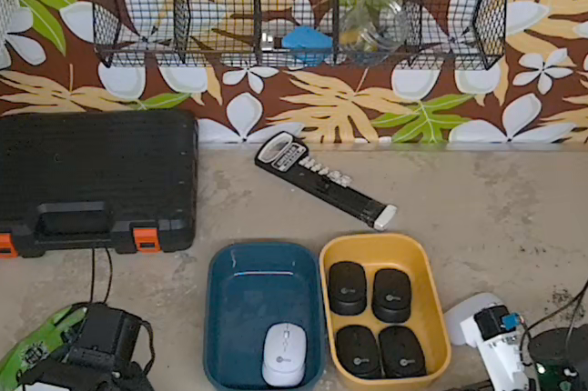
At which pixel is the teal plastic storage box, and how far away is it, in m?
(251, 287), 1.020 m
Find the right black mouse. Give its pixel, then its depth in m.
(400, 356), 0.927 m
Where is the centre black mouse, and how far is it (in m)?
(392, 287), 1.015 m
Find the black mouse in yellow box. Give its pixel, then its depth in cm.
(356, 345), 95.2 cm
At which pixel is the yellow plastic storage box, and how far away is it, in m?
(410, 254), 1.011 m
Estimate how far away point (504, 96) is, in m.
1.183
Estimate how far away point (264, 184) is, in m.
1.177
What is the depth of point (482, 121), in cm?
122.1
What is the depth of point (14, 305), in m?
1.028
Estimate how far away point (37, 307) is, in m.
1.019
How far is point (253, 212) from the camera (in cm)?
114.0
